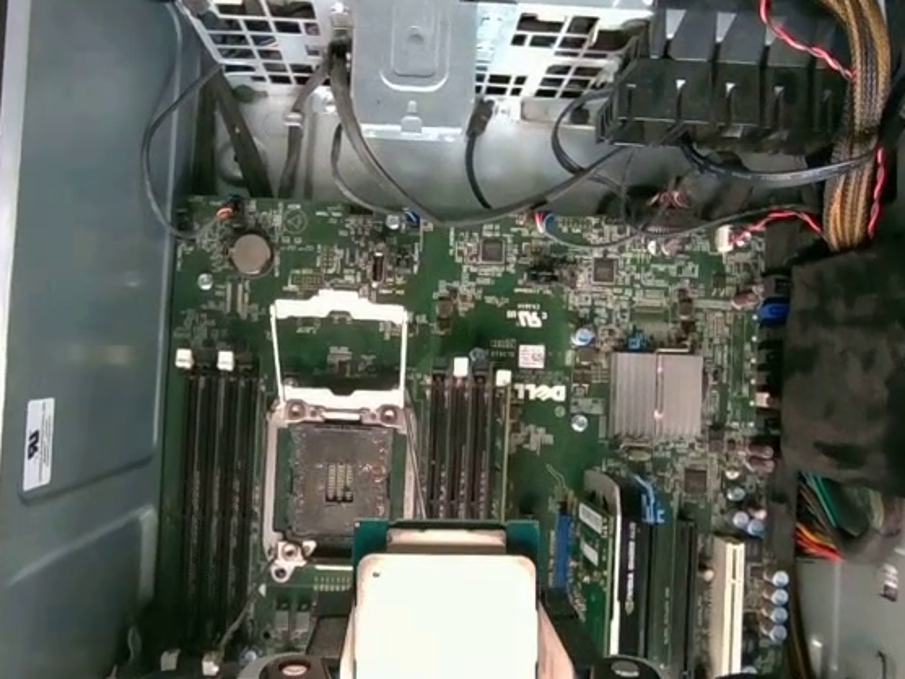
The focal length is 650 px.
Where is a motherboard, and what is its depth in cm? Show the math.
Position in the image: (438, 427)
Opposite edges: (166, 429), (770, 459)
Size in pixels = sqrt((770 - 166)^2 + (459 - 429)^2) = 605 px
Real size: about 30.5 cm
Distance from the camera = focal length * real size / size in pixels = 650 * 30.5 / 605 = 32.8 cm
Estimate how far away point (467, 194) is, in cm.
34.6
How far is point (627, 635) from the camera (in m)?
0.260
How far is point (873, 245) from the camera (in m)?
0.264
